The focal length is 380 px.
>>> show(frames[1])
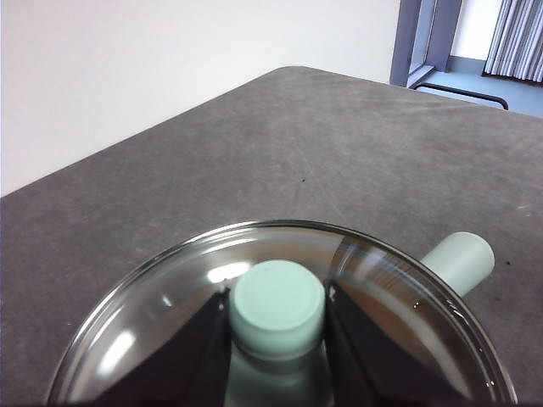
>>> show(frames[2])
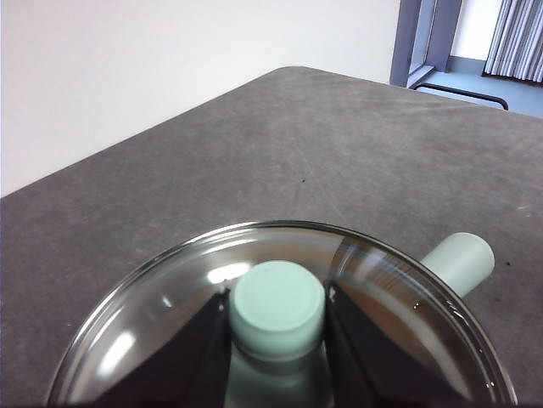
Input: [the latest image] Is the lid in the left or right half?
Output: Right
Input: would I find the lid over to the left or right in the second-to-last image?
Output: Right
